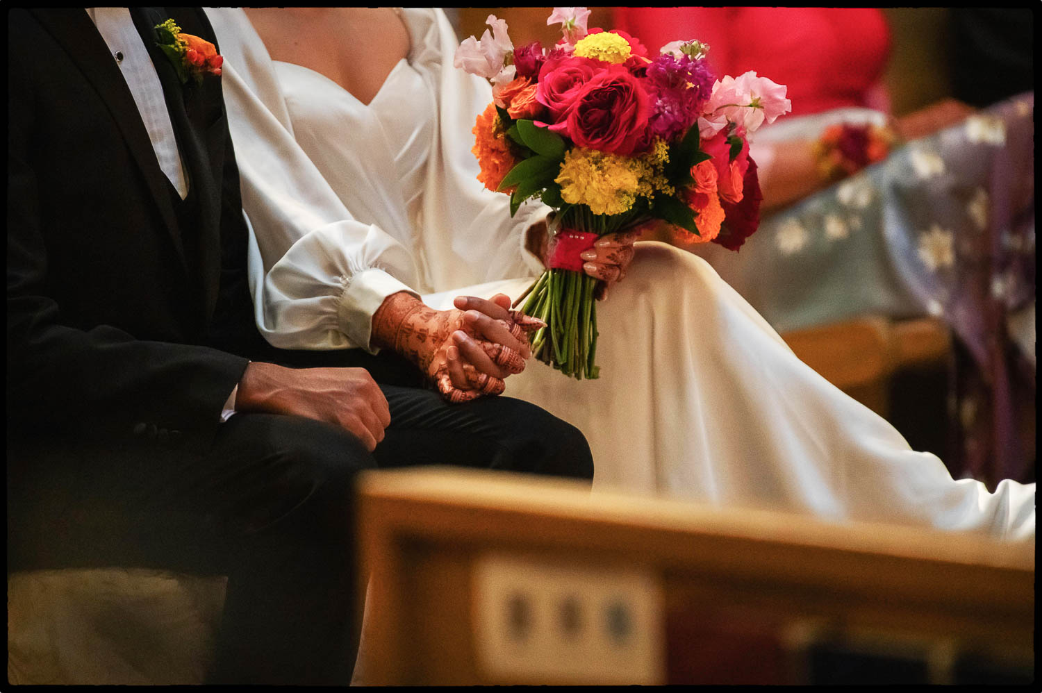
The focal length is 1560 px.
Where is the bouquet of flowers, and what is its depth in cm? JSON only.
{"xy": [614, 154], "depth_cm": 173.8}
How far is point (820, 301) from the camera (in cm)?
264.0
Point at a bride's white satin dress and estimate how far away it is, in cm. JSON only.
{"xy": [651, 322], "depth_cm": 187.0}
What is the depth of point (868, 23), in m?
2.72
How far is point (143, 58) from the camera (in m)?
1.77
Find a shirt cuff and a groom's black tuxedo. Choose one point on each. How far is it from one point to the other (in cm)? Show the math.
Shirt cuff: pixel (366, 303), depth ~ 182.7 cm
Groom's black tuxedo: pixel (179, 363), depth ~ 162.2 cm
Difference across the image ~ 18.7 cm
Depth difference = 182.7 - 162.2 = 20.5 cm
Total distance = sqrt(difference across the image**2 + depth difference**2) = sqrt(18.7**2 + 20.5**2) = 27.7 cm
